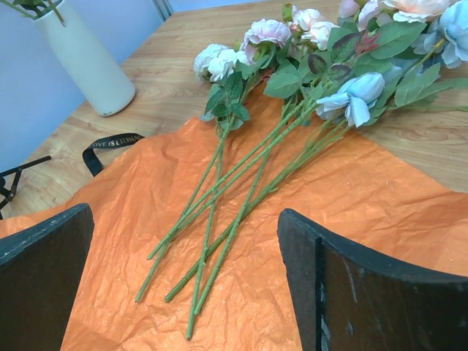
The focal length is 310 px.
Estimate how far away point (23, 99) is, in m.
0.727
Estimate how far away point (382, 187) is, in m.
0.320
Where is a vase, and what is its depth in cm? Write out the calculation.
Position in the image: (103, 83)
Opposite edges: (67, 72), (103, 45)
Size in pixels = sqrt((103 - 67)^2 + (72 - 45)^2) = 45 px
Real size: about 8.5 cm
Depth = focal length * real size / size in pixels = 310 * 8.5 / 45 = 58.6 cm
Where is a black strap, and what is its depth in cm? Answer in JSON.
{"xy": [121, 140], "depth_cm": 57.1}
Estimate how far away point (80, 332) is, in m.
0.362
